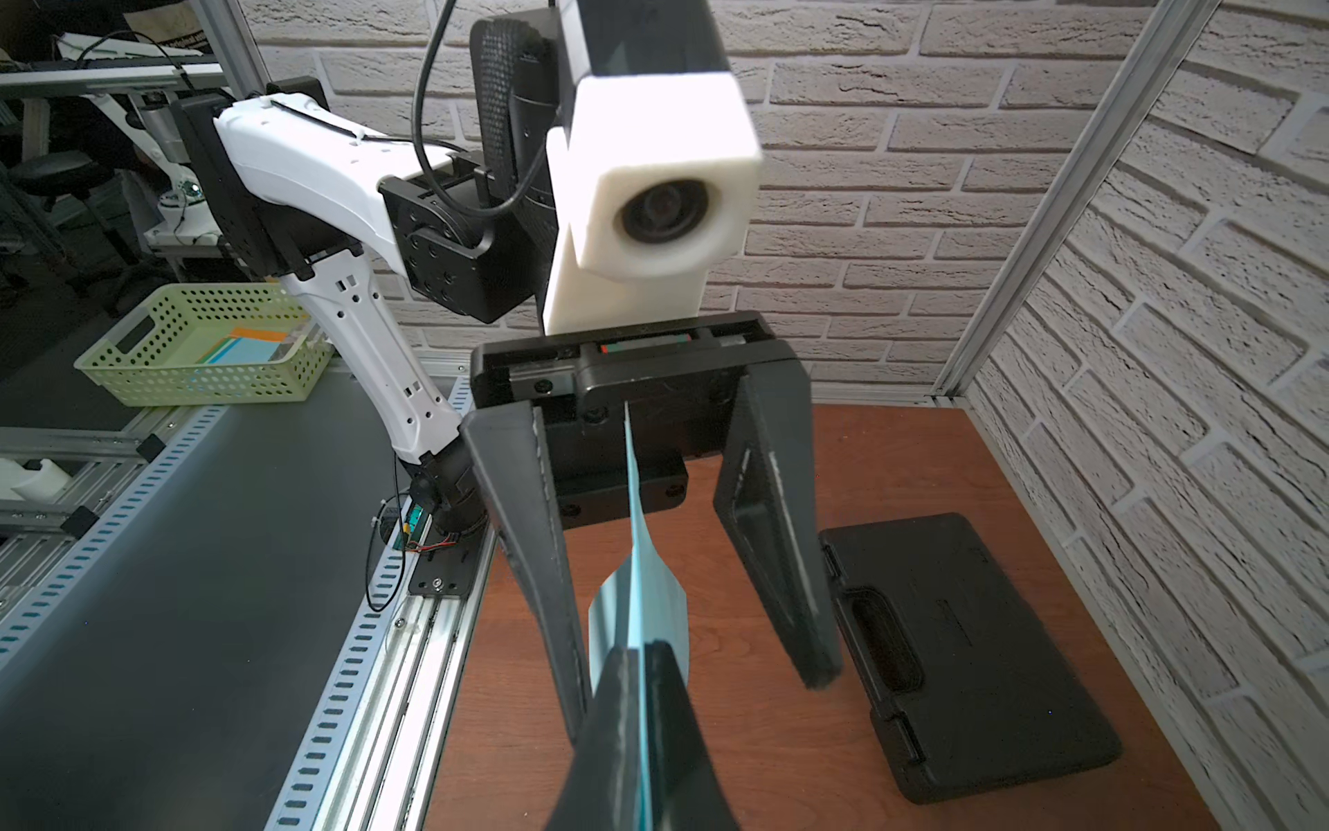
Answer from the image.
**Question:** In the real world, how wide is the black case?
[a] 18.9 centimetres
[b] 8.8 centimetres
[c] 4.1 centimetres
**Answer:** [a]

**Question:** checking depth order, the black case or the green perforated basket nearer the camera?
[a] the black case
[b] the green perforated basket
**Answer:** [a]

